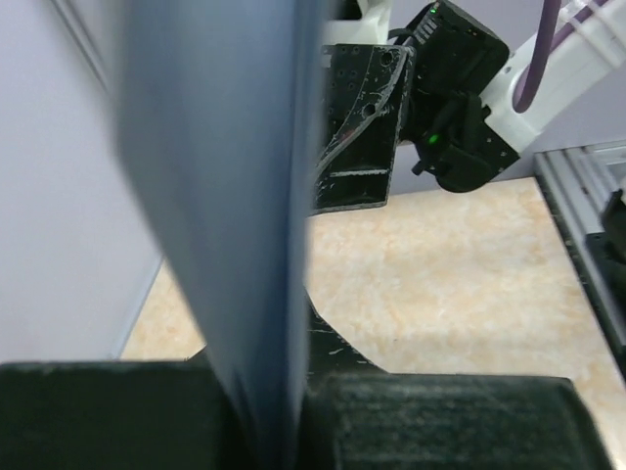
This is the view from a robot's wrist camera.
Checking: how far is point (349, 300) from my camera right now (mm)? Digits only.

669

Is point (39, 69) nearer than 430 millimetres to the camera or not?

no

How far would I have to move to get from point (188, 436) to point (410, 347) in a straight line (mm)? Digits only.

591

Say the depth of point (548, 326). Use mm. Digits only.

562

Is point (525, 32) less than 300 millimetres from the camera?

no

